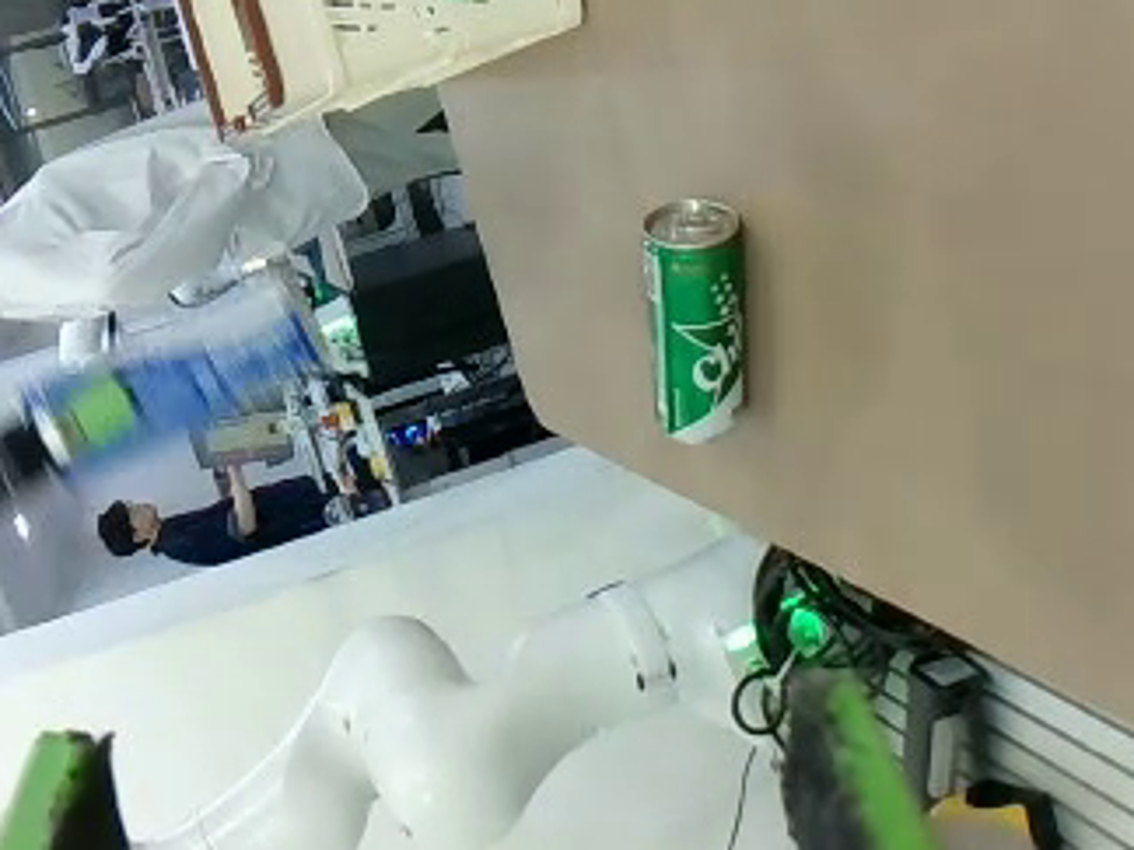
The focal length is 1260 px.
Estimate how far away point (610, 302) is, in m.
0.893
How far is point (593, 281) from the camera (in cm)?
92.1
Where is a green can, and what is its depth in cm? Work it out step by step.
Position in the image: (698, 320)
Endpoints: (690, 200), (707, 437)
Size in pixels = sqrt((707 - 690)^2 + (437 - 200)^2) = 238 px
Real size ≈ 13.5 cm
Depth = focal length * real size / size in pixels = 1260 * 13.5 / 238 = 71.5 cm
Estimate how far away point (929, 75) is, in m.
0.464
